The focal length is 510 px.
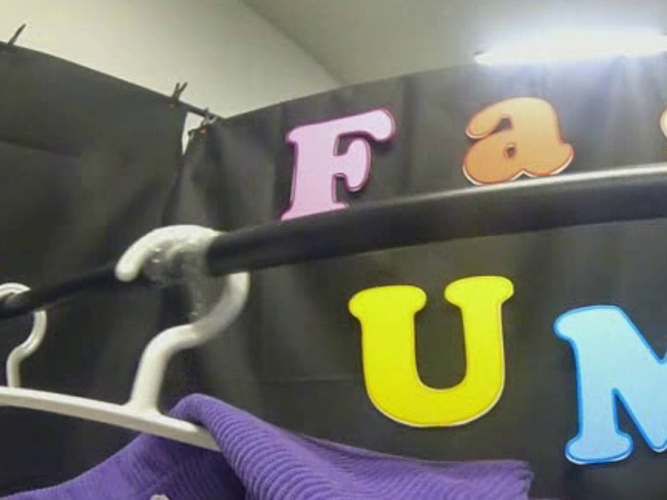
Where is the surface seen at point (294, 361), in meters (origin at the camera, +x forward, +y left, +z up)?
(1.047, 0.092, -0.266)

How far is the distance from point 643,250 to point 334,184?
2.366 feet

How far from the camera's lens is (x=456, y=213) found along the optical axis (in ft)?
0.500

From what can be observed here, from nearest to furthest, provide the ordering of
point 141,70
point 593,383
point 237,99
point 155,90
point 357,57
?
point 593,383 → point 155,90 → point 141,70 → point 237,99 → point 357,57

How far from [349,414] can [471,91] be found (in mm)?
902

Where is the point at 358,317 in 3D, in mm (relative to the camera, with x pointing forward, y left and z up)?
(1025, -52, -157)

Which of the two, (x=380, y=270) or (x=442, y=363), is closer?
(x=442, y=363)

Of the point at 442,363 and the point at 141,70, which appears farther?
the point at 141,70

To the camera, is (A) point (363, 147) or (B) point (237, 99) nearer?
(A) point (363, 147)

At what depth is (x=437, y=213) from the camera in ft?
0.511

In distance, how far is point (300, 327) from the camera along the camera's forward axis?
1077mm

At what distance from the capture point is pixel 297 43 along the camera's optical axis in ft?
10.103

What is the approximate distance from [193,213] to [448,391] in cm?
86.2

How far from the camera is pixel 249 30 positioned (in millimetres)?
2558

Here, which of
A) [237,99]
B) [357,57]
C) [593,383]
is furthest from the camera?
[357,57]

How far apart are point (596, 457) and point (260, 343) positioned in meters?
0.750

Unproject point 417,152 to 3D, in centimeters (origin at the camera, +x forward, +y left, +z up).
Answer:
(114.9, -18.7, 26.5)

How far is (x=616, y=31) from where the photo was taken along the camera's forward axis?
8.285ft

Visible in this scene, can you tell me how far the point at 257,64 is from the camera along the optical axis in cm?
256.9

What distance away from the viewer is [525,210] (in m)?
0.140

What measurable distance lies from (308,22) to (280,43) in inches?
9.71

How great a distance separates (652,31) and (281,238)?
11.000 feet

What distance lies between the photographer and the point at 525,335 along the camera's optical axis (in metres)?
0.842
